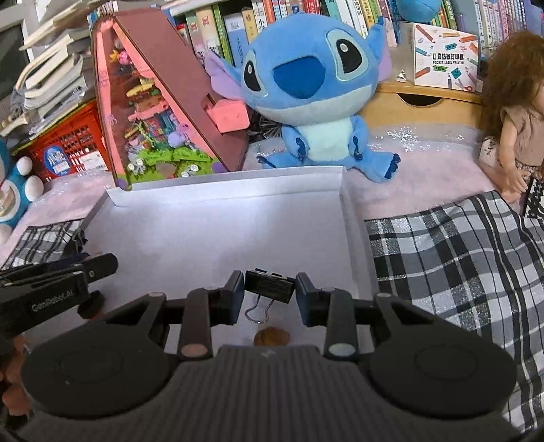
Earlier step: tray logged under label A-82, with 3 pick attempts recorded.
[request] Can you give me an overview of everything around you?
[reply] A pale, shallow tray sits on a surface with a black-and-white checked cloth, and my dark gripper is over it with a small black object with wire loops between the fingers. Small brown items are in the tray. Behind it are a big-eared blue plush, rows of books, and other toys and household items.
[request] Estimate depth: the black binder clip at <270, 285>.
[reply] ~13.7 cm
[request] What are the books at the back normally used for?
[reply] They are normally used for reading.
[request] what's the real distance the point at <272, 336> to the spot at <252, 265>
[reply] ~7.1 cm
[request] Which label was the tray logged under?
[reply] The tray was logged under label A-82.
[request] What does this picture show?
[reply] It shows a dark gripper over a pale tray, with a blue plush, books and other items behind it.
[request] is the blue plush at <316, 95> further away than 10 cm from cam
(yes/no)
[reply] yes
